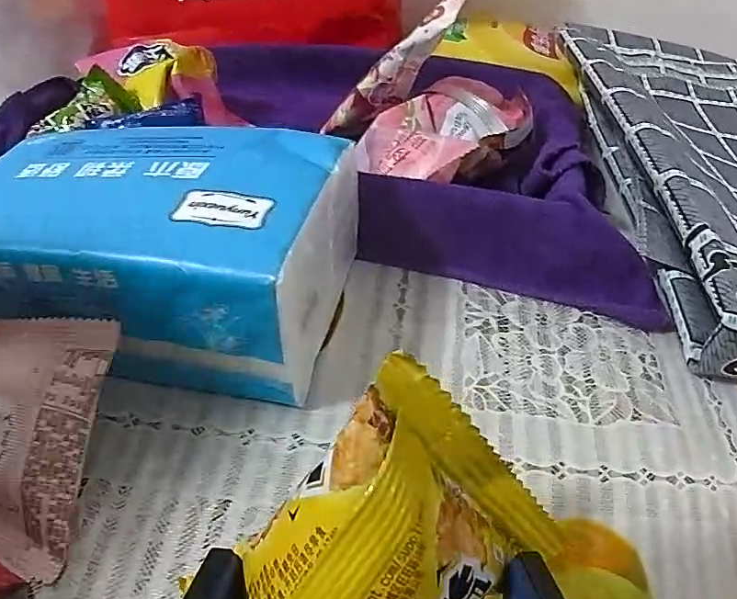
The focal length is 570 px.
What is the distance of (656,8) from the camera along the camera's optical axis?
0.422 meters

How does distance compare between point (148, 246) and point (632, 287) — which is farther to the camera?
point (632, 287)

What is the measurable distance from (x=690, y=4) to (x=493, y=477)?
20.67 inches

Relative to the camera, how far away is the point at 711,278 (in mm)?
180

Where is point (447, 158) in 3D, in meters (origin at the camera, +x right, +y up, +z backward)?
(0.033, 0.061, -0.235)

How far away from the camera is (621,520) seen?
0.469 ft

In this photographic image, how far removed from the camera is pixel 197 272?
139 millimetres

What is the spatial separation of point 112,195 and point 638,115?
24.3 cm

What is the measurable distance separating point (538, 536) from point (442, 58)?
348 mm

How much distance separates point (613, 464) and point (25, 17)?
49.6cm

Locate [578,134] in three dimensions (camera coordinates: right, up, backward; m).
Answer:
(0.103, 0.087, -0.265)

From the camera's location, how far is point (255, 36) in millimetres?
387

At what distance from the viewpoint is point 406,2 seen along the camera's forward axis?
0.461 m

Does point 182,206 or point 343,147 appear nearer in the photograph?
point 182,206

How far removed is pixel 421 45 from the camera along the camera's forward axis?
0.786 ft

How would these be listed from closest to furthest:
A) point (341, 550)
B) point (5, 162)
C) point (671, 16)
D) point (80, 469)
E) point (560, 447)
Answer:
1. point (341, 550)
2. point (80, 469)
3. point (560, 447)
4. point (5, 162)
5. point (671, 16)

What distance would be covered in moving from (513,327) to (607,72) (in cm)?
19.4

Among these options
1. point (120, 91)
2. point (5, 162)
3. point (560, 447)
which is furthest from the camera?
point (120, 91)

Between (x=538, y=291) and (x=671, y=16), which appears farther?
(x=671, y=16)

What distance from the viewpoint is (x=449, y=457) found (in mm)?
87

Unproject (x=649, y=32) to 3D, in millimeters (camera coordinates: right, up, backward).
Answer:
(251, 261, -438)

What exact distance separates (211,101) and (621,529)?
0.296 m

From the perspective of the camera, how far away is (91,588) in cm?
12.2
